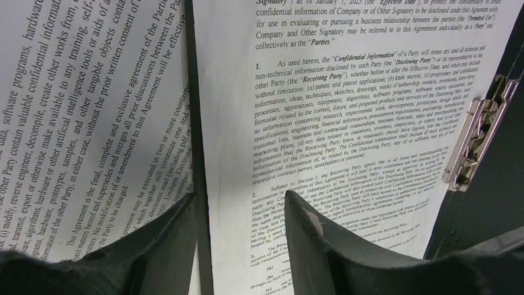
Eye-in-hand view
[request] Which way, and how far, should the hand shift sideways to be centered on the metal clip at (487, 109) (inches)? Just the number. Positive means left.
[reply] -7.2
[request] how far forward must the claw go to be level with the metal clip
Answer in inches. Just the number.
[reply] 3.3
